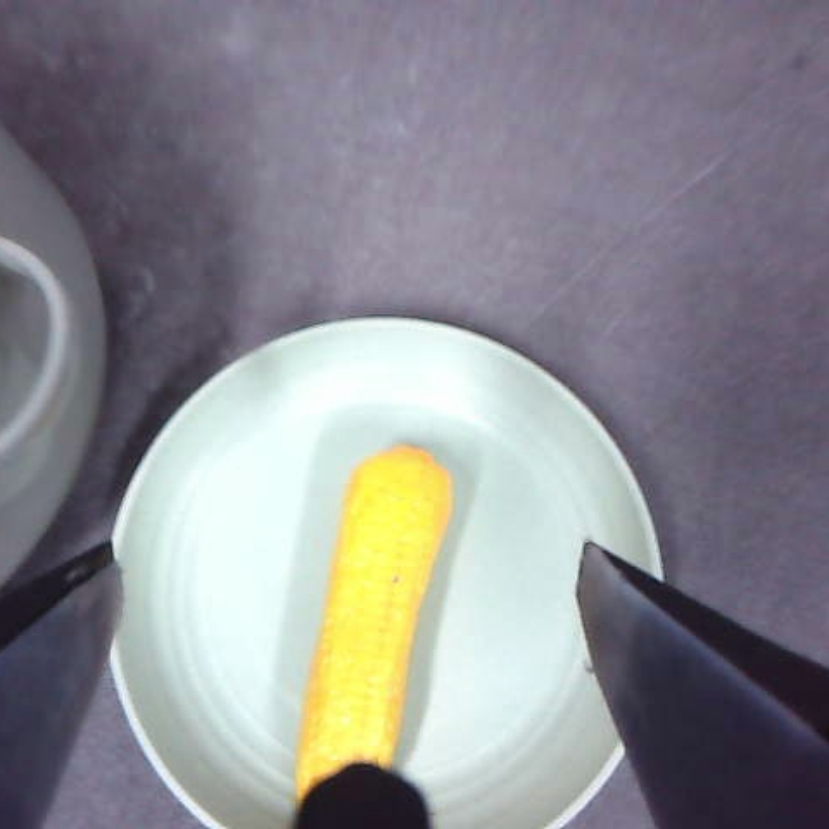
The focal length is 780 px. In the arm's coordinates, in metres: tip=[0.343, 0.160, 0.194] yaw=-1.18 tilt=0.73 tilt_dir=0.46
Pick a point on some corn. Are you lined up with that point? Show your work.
Corn: pixel (372, 641)
Spot straight below the gripper: (369, 629)
Offset right in the picture ≈ 0.001 m
Offset up in the picture ≈ -0.004 m
Picture right, in the arm's axes = (cos(yaw), sin(yaw)) = (cos(-1.18), sin(-1.18)) = (0.381, -0.925)
Picture up, in the arm's axes = (-sin(yaw), cos(yaw)) = (0.925, 0.381)
Move = offset right · picture right + offset up · picture up = 0.001 · (0.381, -0.925) + (-0.004) · (0.925, 0.381) = (-0.003, -0.002) m
Target = tip + move = (0.343, 0.160) + (-0.003, -0.002) = (0.340, 0.158) m
Distance to move = √((-0.003)² + (-0.002)²) = 0.004 m
Lined up (within 0.02 m)? 0.004 < 0.02, so yes
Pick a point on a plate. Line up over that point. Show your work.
Plate: pixel (218, 520)
Spot straight below the gripper: (369, 629)
Offset right in the picture ≈ -0.062 m
Offset up in the picture ≈ 0.044 m
Picture right, in the arm's axes = (cos(yaw), sin(yaw)) = (cos(-1.18), sin(-1.18)) = (0.381, -0.925)
Picture up, in the arm's axes = (-sin(yaw), cos(yaw)) = (0.925, 0.381)
Move = offset right · picture right + offset up · picture up = -0.062 · (0.381, -0.925) + 0.044 · (0.925, 0.381) = (0.017, 0.074) m
Target = tip + move = (0.343, 0.160) + (0.017, 0.074) = (0.360, 0.234) m
Distance to move = √(0.017² + 0.074²) = 0.076 m
Lined up already (within 0.02 m)? 0.076 ≥ 0.02, so no
